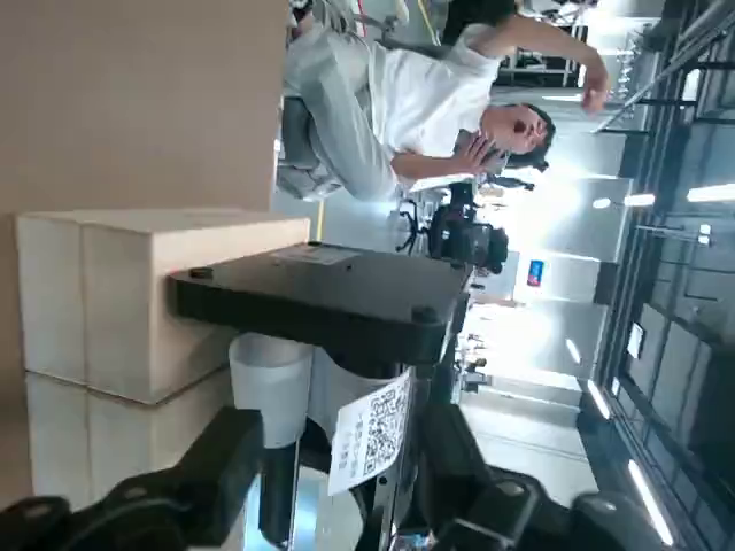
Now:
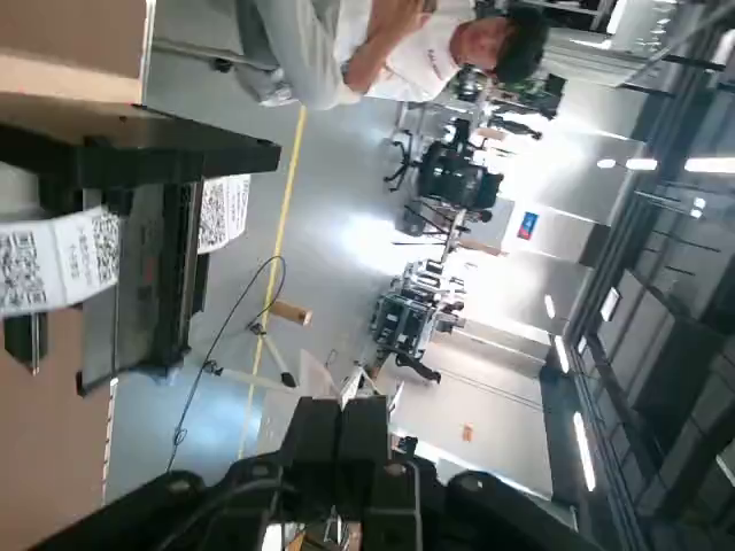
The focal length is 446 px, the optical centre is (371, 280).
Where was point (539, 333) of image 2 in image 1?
[567, 379]
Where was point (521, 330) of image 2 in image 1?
[549, 378]
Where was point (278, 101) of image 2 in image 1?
[317, 196]
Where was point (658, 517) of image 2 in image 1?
out of view
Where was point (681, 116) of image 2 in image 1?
[664, 151]
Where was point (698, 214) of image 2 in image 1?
[706, 239]
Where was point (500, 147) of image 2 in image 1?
[496, 202]
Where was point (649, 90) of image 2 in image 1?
[627, 131]
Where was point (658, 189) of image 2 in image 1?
[657, 221]
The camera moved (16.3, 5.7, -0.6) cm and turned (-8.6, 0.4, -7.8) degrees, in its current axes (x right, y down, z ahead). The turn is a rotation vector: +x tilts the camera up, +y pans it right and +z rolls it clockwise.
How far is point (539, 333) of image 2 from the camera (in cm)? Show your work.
In image 1: (567, 379)
Lens distortion: small
With the camera's turn undone = (567, 379) rotated by (8.6, -0.4, 7.8) degrees = (548, 335)
Disparity in x = 548 − 539 = 9 px, too small to triangulate
Depth ≈ 683.8 cm
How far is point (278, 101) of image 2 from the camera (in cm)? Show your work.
In image 1: (317, 196)
Lens distortion: small
With the camera's turn undone = (317, 196) rotated by (8.6, -0.4, 7.8) degrees = (329, 117)
Disparity in x = 329 − 278 = 51 px
Pixels from centre = 329 − 371 = -42 px
Depth = (focal length × move right − pixels from centre × move ahead) / disparity = (446 × 16.3 − (-42) × (-0.6)) / 51 = (7269.8 − 25.2) / 51 = 7244.6 / 51 = 142.1 cm
